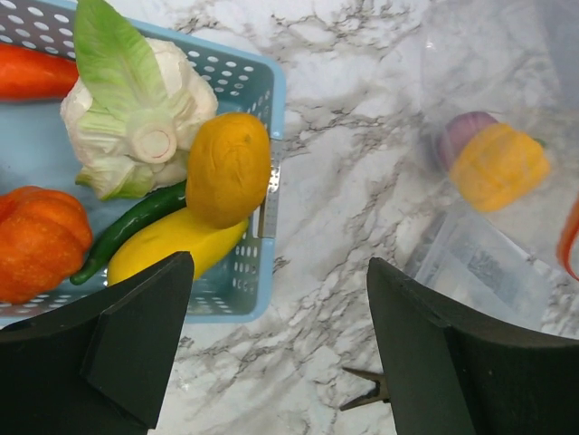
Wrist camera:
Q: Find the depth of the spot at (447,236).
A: about 45.0 cm
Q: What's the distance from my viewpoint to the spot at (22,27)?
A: about 25.1 cm
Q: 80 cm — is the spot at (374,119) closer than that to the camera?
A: yes
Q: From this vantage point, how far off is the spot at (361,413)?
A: about 40.2 cm
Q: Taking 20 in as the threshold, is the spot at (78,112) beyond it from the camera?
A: no
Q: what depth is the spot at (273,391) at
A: about 36.3 cm
